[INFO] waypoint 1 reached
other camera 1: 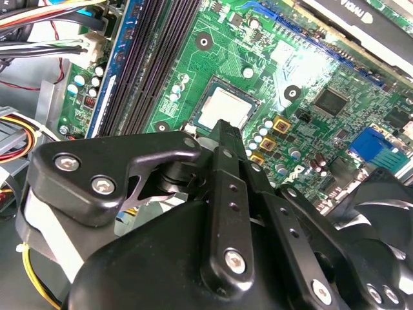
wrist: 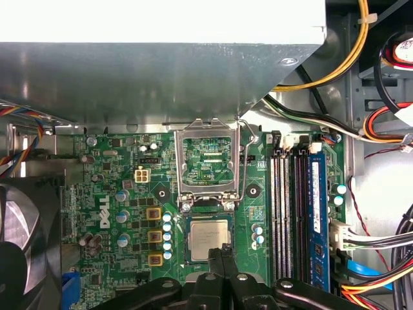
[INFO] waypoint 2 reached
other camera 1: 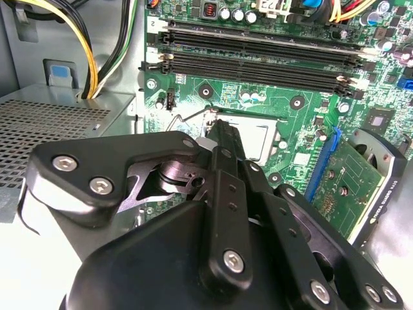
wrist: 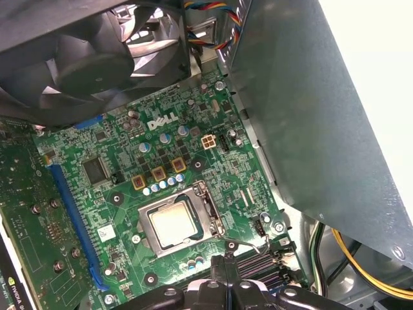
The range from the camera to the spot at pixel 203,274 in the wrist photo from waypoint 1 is 4.2 inches.
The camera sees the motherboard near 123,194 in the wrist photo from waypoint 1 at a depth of 7.9 inches.
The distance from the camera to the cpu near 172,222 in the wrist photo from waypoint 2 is 8.4 inches.
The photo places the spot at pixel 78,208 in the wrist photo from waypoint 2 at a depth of 8.6 inches.
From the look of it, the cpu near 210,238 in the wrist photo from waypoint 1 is 8.1 inches from the camera.
